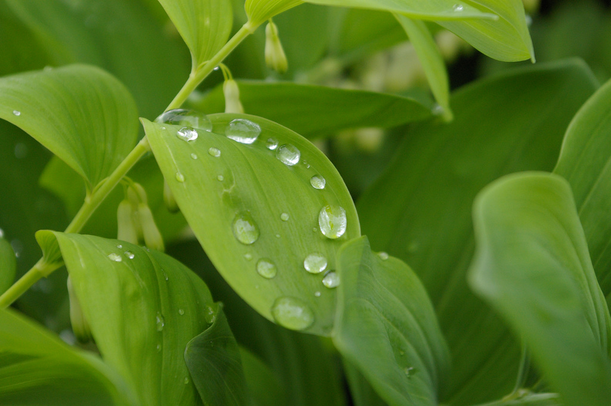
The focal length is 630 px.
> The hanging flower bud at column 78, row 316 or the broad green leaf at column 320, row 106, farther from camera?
Between the hanging flower bud at column 78, row 316 and the broad green leaf at column 320, row 106, the more distant from the lens is the broad green leaf.
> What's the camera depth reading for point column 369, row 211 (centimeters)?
In this image, the depth of point column 369, row 211 is roughly 22.0 centimeters.
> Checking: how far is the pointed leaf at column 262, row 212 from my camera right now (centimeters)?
From where the picture was taken, the pointed leaf at column 262, row 212 is about 12.8 centimeters away.
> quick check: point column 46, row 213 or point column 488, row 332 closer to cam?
Looking at point column 46, row 213 and point column 488, row 332, what sits nearer the lens is point column 488, row 332.
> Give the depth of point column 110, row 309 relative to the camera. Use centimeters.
By my estimate, point column 110, row 309 is 12.0 centimeters from the camera.
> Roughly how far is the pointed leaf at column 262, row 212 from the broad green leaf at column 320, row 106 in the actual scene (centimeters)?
The actual distance between the pointed leaf at column 262, row 212 and the broad green leaf at column 320, row 106 is close to 7.4 centimeters.
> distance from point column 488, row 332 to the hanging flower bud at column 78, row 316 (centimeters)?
The direct distance between point column 488, row 332 and the hanging flower bud at column 78, row 316 works out to 11.8 centimeters.
